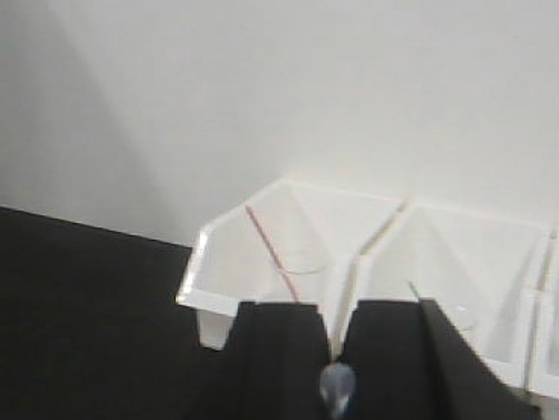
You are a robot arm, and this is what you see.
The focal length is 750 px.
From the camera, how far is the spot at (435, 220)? 81.1 cm
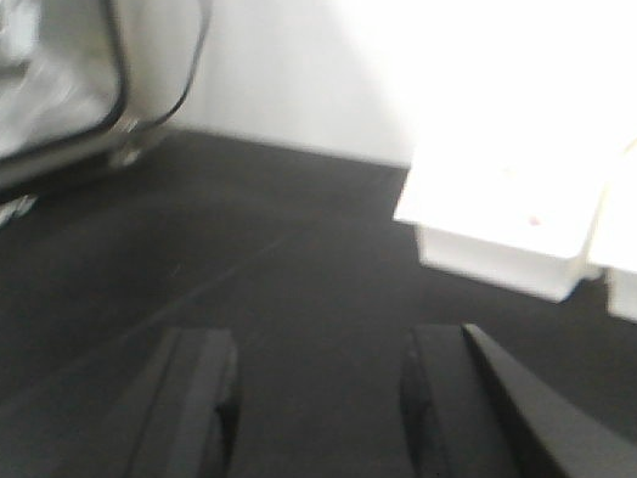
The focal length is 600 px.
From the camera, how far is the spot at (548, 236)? 44.4 cm
